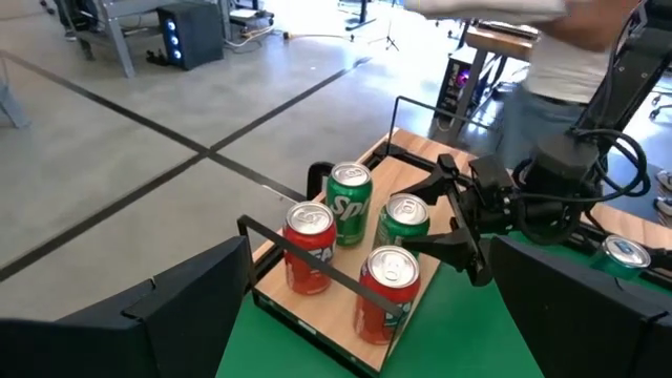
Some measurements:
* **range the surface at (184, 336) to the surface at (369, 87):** 3.34 m
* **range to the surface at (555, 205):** 0.41 m
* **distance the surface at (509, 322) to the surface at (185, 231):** 1.55 m
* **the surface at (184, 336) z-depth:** 0.07 m
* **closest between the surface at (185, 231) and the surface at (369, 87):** the surface at (185, 231)
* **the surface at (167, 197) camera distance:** 1.86 m
